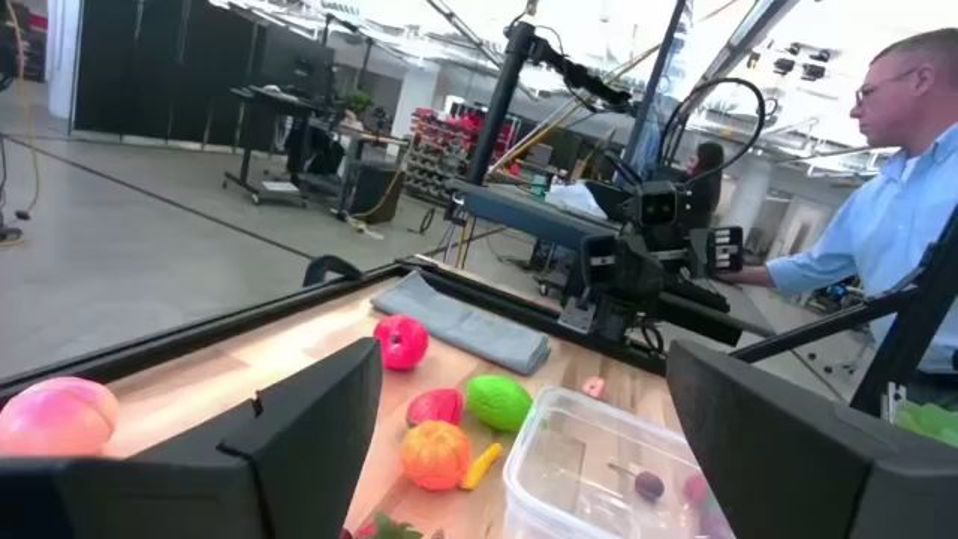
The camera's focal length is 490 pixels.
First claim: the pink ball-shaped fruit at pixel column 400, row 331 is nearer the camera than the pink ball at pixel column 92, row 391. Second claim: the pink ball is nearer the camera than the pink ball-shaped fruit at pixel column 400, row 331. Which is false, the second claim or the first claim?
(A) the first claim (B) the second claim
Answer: (A)
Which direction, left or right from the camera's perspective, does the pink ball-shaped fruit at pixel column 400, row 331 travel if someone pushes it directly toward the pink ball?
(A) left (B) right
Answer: (A)
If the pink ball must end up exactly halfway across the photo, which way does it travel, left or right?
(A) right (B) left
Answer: (A)
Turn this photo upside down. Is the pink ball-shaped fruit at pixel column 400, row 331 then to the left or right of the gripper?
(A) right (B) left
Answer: (A)
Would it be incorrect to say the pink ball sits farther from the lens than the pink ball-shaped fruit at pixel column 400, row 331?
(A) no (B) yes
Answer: (B)
